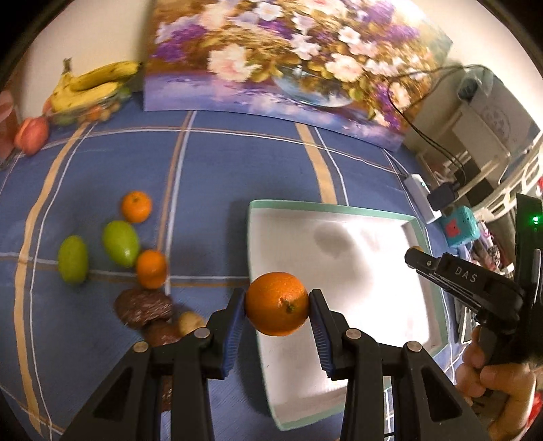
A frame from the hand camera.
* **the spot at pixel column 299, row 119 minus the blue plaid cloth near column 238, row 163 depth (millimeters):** 91
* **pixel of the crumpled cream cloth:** not visible
